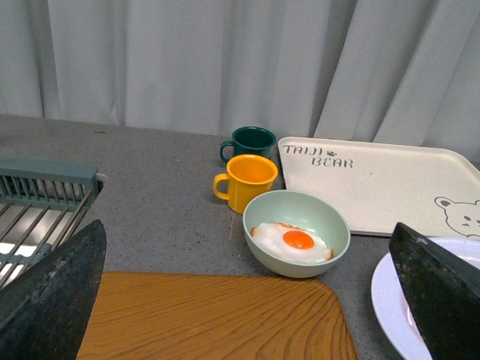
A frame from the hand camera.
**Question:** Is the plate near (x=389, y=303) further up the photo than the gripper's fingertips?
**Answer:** Nope

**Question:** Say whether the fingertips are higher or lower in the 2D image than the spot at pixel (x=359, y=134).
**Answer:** Lower

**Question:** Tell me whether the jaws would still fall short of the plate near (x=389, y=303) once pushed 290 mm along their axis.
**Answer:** Nope

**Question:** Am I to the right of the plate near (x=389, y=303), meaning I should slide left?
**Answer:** Nope

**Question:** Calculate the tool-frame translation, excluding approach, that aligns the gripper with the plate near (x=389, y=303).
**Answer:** 182 mm right / 243 mm down

